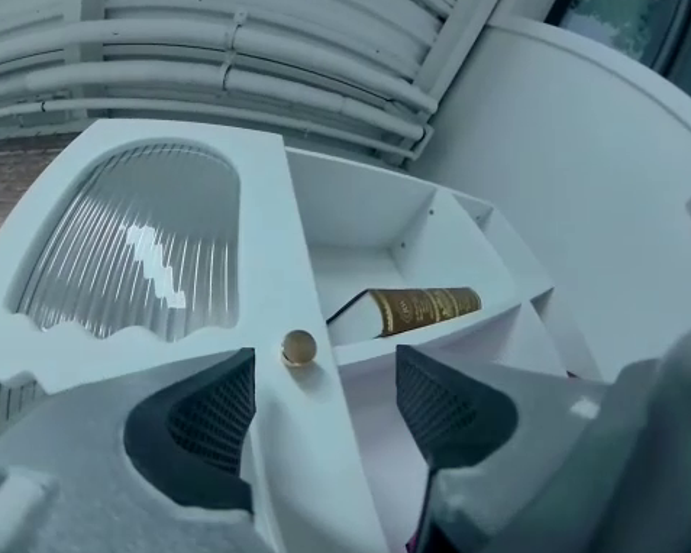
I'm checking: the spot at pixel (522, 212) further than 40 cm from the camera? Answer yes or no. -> yes
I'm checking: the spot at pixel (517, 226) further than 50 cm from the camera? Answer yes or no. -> yes
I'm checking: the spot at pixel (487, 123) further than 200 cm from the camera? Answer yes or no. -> no
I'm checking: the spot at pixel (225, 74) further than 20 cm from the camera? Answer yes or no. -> yes
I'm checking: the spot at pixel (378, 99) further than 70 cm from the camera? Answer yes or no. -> yes
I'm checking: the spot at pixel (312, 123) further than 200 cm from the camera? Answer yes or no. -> no
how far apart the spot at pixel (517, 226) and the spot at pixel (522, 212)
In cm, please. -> about 6.8 cm
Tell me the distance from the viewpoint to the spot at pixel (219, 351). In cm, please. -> about 12.0 cm
